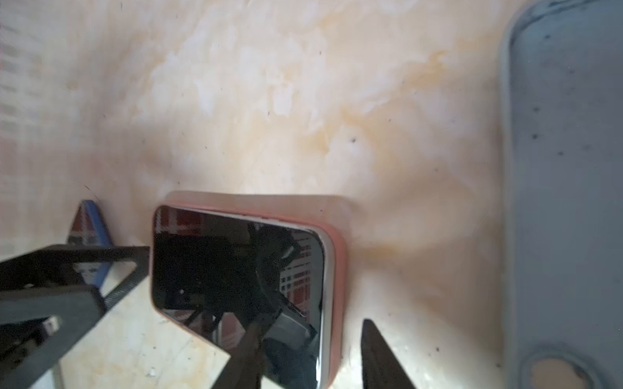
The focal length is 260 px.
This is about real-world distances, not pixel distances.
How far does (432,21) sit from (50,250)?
0.265 m

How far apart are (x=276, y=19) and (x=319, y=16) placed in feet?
0.091

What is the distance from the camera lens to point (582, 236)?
84 mm

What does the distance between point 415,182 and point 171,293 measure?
15.6 cm

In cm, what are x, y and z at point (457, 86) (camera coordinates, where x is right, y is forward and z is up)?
(5.6, 10.1, 3.9)

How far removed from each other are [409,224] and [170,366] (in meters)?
0.198

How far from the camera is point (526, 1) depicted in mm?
91

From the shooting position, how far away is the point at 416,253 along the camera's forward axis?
10.9cm

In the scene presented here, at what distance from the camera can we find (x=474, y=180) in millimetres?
99

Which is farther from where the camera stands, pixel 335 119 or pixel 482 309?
pixel 335 119

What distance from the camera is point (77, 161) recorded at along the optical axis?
27.7 centimetres

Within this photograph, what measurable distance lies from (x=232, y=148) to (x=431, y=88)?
4.47 inches

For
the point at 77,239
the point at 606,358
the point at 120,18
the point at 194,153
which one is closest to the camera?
the point at 606,358

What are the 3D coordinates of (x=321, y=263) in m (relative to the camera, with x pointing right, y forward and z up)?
(0.004, 0.110, -0.027)

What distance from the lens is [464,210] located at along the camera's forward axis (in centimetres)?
10.1

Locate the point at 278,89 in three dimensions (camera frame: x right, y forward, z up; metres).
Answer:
(-0.019, 0.144, 0.055)

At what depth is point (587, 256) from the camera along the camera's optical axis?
0.084m

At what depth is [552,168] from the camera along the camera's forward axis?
0.286ft

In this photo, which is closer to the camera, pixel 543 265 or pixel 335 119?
pixel 543 265

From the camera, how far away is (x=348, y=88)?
0.407 ft

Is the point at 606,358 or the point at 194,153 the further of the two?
the point at 194,153

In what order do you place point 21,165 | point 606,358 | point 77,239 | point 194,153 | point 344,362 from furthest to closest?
point 21,165 → point 77,239 → point 194,153 → point 344,362 → point 606,358
